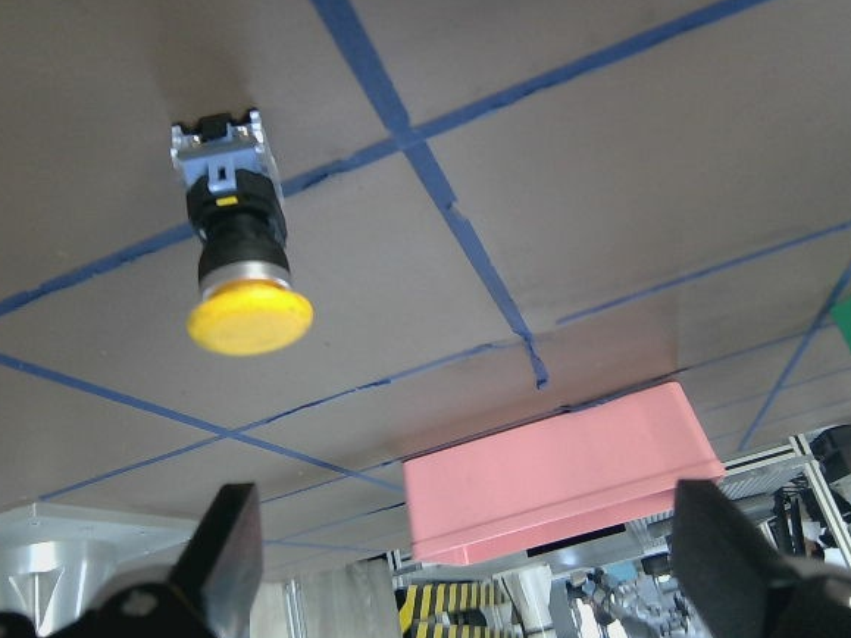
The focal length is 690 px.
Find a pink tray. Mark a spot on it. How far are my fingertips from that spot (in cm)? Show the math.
Where the fingertips would meet: at (464, 489), depth ≈ 15.9 cm
Pink tray: at (541, 482), depth ≈ 68.3 cm
Forward = object depth - fingertip depth = 68.3 - 15.9 = 52.4 cm
Right of the fingertips ≈ 11.5 cm
Down from the fingertips ≈ 12.0 cm
Total distance = sqrt(forward^2 + right^2 + down^2) = sqrt(52.4^2 + 11.5^2 + 12.0^2) = 55.0 cm
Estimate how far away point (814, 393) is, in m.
0.899
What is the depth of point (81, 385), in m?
0.395
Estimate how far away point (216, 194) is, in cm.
22.1
